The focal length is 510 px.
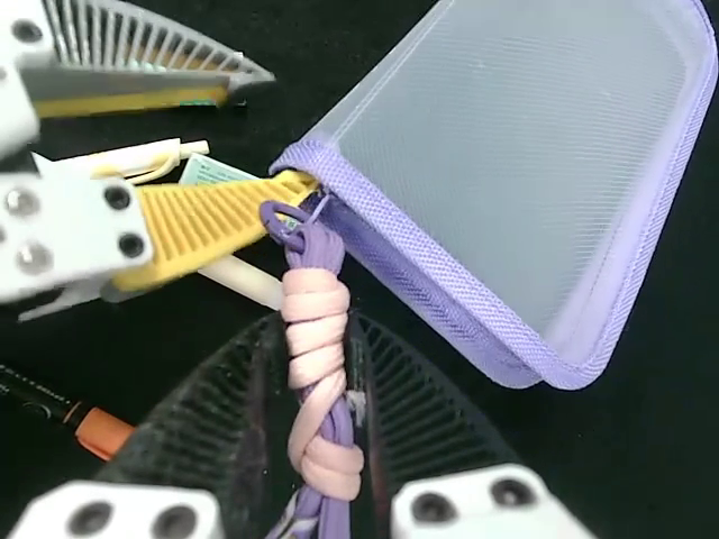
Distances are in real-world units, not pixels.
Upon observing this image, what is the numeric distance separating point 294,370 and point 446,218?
125mm

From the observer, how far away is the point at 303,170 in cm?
15.2

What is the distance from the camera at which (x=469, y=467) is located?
86 mm

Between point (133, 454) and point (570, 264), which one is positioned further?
point (570, 264)

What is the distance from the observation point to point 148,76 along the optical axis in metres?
0.133

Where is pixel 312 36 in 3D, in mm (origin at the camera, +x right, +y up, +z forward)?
(-17, 100, 224)

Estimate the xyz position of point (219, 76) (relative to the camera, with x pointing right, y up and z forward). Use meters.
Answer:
(-0.038, 0.053, 0.144)

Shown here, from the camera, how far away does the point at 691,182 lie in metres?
0.247

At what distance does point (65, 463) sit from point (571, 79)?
27.3cm

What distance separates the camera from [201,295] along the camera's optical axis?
0.209m

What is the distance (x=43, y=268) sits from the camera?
0.097 m

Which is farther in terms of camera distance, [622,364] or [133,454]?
[622,364]

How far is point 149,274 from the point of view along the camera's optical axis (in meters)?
0.116

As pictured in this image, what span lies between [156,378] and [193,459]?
0.130 m

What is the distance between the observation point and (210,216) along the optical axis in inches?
5.12

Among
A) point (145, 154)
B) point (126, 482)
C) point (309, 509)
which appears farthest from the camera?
point (145, 154)

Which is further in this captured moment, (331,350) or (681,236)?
(681,236)

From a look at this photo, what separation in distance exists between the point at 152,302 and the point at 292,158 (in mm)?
94

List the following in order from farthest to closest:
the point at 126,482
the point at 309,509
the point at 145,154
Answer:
1. the point at 145,154
2. the point at 309,509
3. the point at 126,482

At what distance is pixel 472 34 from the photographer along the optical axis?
0.230 metres

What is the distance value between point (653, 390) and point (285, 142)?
20.1cm

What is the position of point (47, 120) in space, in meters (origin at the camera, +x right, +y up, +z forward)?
(-0.122, 0.058, 0.205)
